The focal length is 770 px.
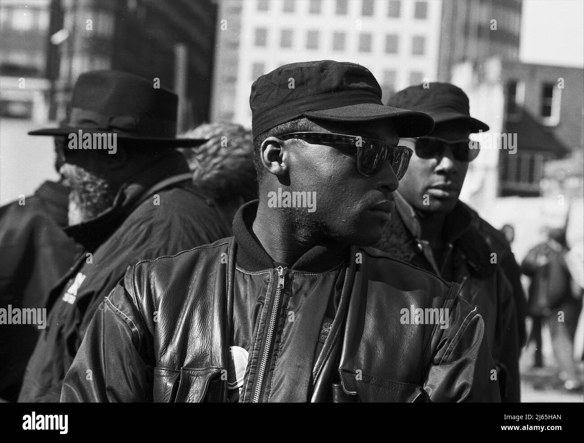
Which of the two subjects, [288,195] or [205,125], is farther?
[205,125]

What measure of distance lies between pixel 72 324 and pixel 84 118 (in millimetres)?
1015

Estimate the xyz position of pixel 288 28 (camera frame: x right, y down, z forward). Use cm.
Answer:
(-2, -94, 377)

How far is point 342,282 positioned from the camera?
7.90 ft

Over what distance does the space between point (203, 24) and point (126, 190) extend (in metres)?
0.95

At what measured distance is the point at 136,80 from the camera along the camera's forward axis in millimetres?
3729

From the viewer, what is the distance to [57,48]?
14.2 feet

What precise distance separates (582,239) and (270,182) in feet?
17.2

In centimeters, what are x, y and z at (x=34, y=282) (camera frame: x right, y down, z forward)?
(-131, 31, 395)

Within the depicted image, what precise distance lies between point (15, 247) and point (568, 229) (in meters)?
7.61

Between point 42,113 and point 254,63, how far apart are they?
4.01ft

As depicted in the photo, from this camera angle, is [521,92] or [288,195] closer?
[288,195]

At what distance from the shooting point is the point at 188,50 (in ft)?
14.2

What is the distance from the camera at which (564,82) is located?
275 inches

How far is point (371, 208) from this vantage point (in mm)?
2393

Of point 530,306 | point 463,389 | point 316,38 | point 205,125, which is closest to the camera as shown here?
point 463,389

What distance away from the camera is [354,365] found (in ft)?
7.41

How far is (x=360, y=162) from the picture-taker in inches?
92.6

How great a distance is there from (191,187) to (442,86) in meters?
1.28

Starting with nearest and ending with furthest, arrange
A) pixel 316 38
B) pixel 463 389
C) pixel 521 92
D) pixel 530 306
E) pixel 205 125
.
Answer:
pixel 463 389, pixel 316 38, pixel 205 125, pixel 530 306, pixel 521 92

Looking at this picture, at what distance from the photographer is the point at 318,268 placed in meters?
2.44

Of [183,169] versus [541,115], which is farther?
[541,115]

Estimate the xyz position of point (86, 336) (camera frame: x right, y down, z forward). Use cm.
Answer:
(-63, 36, 239)
